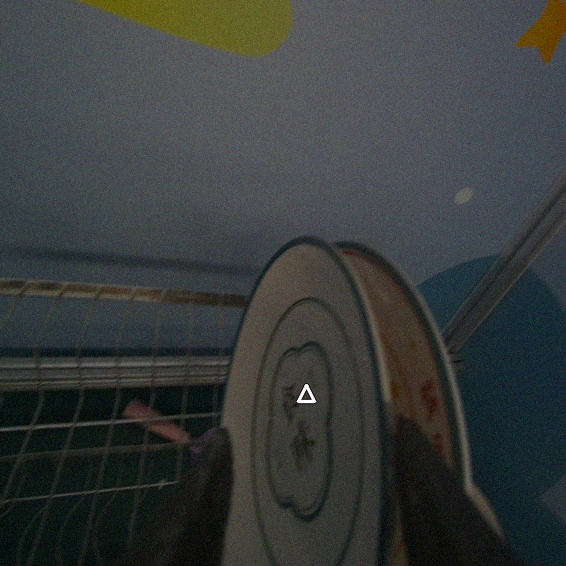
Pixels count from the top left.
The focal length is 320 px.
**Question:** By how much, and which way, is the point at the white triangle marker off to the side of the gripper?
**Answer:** The lateral offset of the point at the white triangle marker from the gripper fingertips is 0.2 cm to the right.

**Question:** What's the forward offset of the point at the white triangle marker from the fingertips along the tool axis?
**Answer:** Counting only the direction the gripper points, the point at the white triangle marker is ahead of the jaw tips by 6.5 cm.

